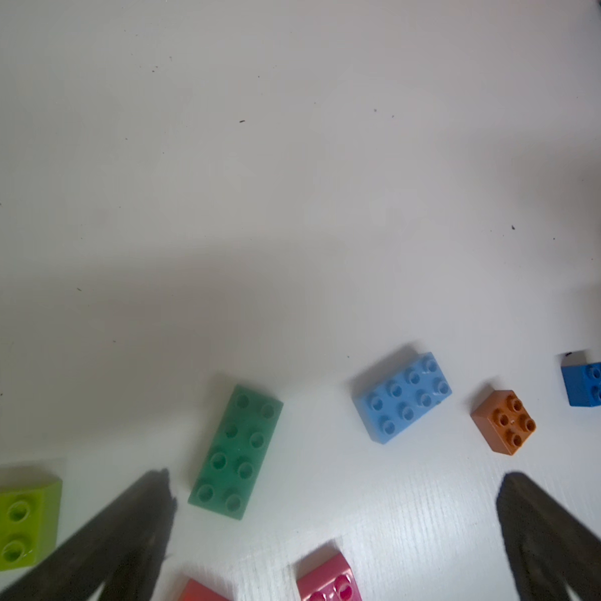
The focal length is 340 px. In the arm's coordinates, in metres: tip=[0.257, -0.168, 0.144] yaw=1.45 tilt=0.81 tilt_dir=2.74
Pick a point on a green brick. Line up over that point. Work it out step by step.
Green brick: pixel (236, 452)
Going straight down, the gripper lands at: (279, 444)
Offset right in the picture ≈ -0.027 m
Offset up in the picture ≈ -0.001 m
Picture right, in the arm's axes = (cos(yaw), sin(yaw)) = (cos(1.45), sin(1.45)) = (0.121, 0.993)
Picture up, in the arm's axes = (-sin(yaw), cos(yaw)) = (-0.993, 0.121)
Move = offset right × picture right + offset up × picture up = -0.027 × (0.121, 0.993) + (-0.001) × (-0.993, 0.121) = (-0.002, -0.027) m
Target = tip + move = (0.257, -0.168) + (-0.002, -0.027) = (0.255, -0.195) m
Distance to move = √((-0.002)² + (-0.027)²) = 0.027 m
Already lined up (within 0.02 m)? 0.027 ≥ 0.02, so no
